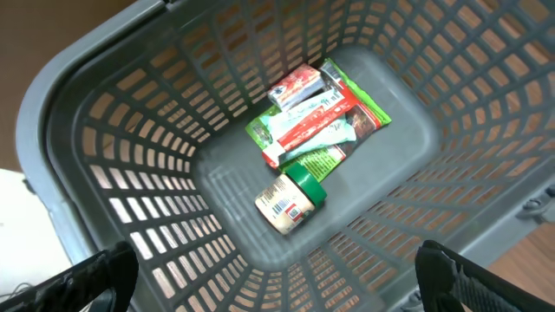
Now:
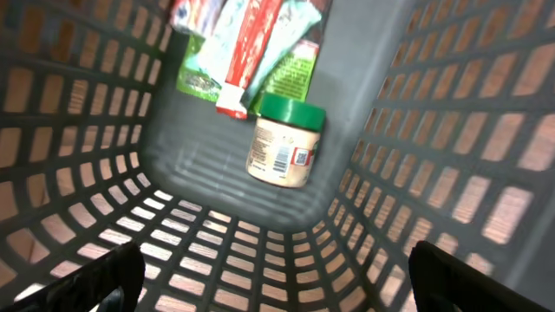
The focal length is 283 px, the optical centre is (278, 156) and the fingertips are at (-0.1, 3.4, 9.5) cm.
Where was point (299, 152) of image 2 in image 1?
[294, 208]
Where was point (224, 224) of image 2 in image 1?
[214, 228]
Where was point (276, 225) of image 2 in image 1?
[247, 256]
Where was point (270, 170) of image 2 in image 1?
[270, 208]
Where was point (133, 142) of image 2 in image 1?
[199, 141]
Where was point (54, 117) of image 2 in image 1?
[174, 91]
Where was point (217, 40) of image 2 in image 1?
[287, 116]
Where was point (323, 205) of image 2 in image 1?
[287, 262]
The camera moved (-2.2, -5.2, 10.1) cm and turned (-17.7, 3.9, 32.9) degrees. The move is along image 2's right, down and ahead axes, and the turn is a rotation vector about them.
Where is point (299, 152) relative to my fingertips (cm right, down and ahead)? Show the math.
In image 1: (294, 208)
Lens distortion: small
Without the rotation = (294, 208) rotated by (17.7, -3.9, -32.9) degrees = (277, 113)
Parallax in y = 113 - 152 = -39 px
Pixels from centre = 113 - 156 = -43 px
Depth = (focal length × move down - pixels from centre × move ahead) / parallax = (283 × (-5.2) - (-43) × 10.1) / (-39) = (-1471.6 - (-434.3)) / (-39) = -1037.3 / (-39) = 26.6 cm
Right of the camera = (x - centre x) × depth / focal length = (299 - 278) × 26.6 / 283 = 2.0 cm
Down from the camera = (y - centre y) × depth / focal length = (152 - 156) × 26.6 / 283 = -0.4 cm
Offset = (right, down, depth) - fingertips = (2.0, -0.4, 26.6) - (-0.1, 3.4, 9.5) = (2.1, -3.8, 17.1) cm
Between the fingers? no
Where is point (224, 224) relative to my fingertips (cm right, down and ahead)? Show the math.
In image 1: (214, 228)
Lens distortion: small
Without the rotation = (214, 228) rotated by (17.7, -3.9, -32.9) degrees = (222, 172)
Parallax in y = 172 - 224 = -52 px
Pixels from centre = 172 - 156 = 16 px
Depth = (focal length × move down - pixels from centre × move ahead) / parallax = (283 × (-5.2) - 16 × 10.1) / (-52) = (-1471.6 - 161.6) / (-52) = -1633.2 / (-52) = 31.4 cm
Right of the camera = (x - centre x) × depth / focal length = (224 - 278) × 31.4 / 283 = -6.0 cm
Down from the camera = (y - centre y) × depth / focal length = (224 - 156) × 31.4 / 283 = 7.5 cm
Offset = (right, down, depth) - fingertips = (-6.0, 7.5, 31.4) - (-0.1, 3.4, 9.5) = (-5.9, 4.1, 21.9) cm
Between the fingers? no
